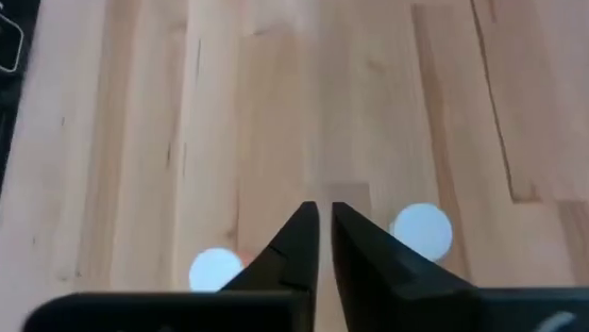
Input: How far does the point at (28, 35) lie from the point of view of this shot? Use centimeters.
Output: 28.9 cm.
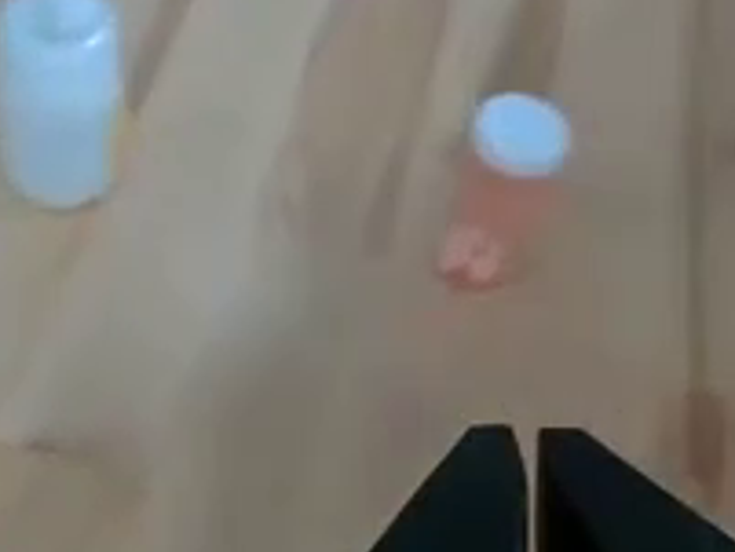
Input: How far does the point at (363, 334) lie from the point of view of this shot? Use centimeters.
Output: 34.6 cm.
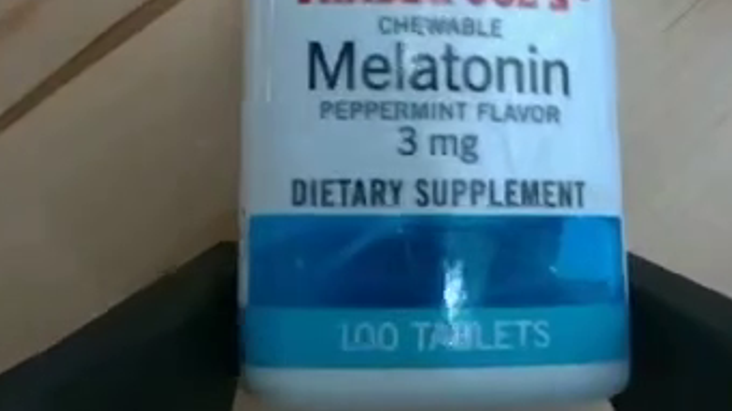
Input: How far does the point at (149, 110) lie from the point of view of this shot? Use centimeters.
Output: 11.0 cm.
